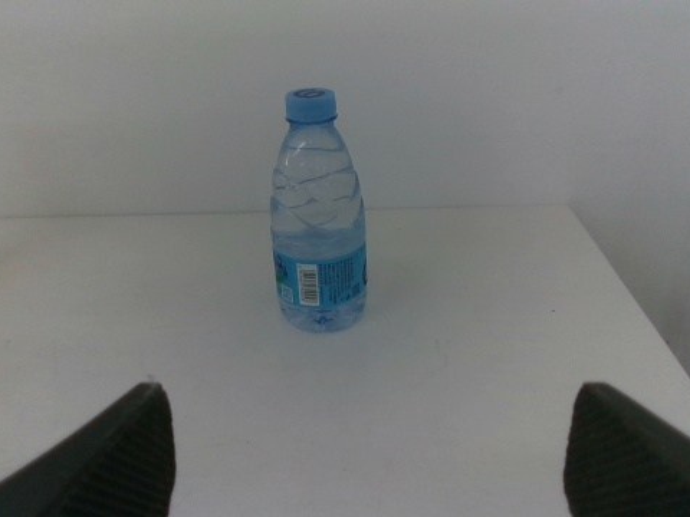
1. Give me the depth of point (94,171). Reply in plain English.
From where the picture was taken, point (94,171) is about 64.7 centimeters away.
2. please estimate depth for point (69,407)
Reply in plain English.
Seen from the camera, point (69,407) lies at a depth of 40.0 centimeters.
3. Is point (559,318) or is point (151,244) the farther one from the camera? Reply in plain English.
In terms of distance to the camera, between point (559,318) and point (151,244) the larger belongs to point (151,244).
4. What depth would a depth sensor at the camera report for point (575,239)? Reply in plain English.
Point (575,239) sits 59.9 centimeters from the camera.
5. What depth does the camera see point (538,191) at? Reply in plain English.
Looking through the camera, point (538,191) is about 66.1 centimeters away.
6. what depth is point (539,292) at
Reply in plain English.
From the lens, point (539,292) is about 51.4 centimeters away.
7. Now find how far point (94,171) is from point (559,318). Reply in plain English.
Point (559,318) and point (94,171) sit about 45.9 centimeters from each other.
